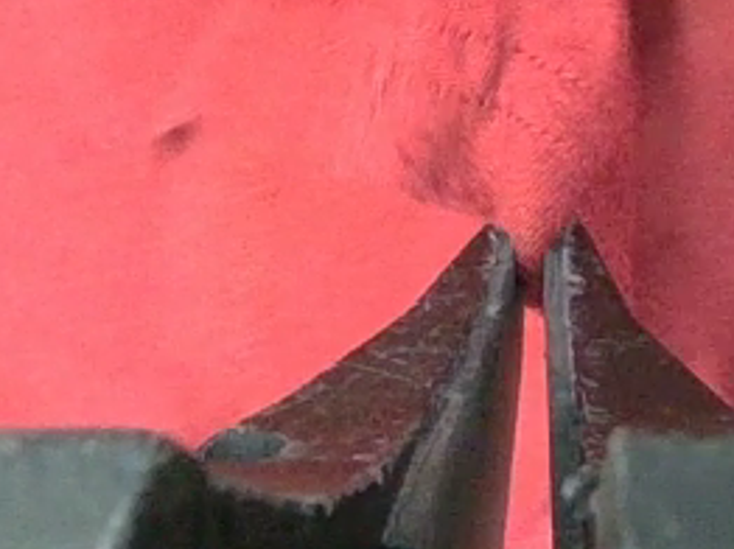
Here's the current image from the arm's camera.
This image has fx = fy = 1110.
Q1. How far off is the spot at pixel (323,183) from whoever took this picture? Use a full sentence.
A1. By my estimate, the spot at pixel (323,183) is 18.9 centimetres from the camera.

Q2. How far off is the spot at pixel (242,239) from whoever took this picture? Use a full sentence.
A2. By my estimate, the spot at pixel (242,239) is 20.3 centimetres from the camera.

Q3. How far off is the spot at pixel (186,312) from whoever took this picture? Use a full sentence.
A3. By my estimate, the spot at pixel (186,312) is 21.9 centimetres from the camera.

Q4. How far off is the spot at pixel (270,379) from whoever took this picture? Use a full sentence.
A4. By my estimate, the spot at pixel (270,379) is 21.6 centimetres from the camera.

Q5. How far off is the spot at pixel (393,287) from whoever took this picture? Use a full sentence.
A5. By my estimate, the spot at pixel (393,287) is 19.2 centimetres from the camera.

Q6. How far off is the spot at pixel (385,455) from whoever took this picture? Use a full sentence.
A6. By my estimate, the spot at pixel (385,455) is 7.6 centimetres from the camera.

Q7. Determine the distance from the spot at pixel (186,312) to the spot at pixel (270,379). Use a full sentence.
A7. The spot at pixel (186,312) and the spot at pixel (270,379) sit about 2.1 centimetres from each other.

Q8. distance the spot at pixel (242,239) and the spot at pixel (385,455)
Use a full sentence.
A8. The estimated distance from the spot at pixel (385,455) to the spot at pixel (242,239) is 13.0 centimetres.

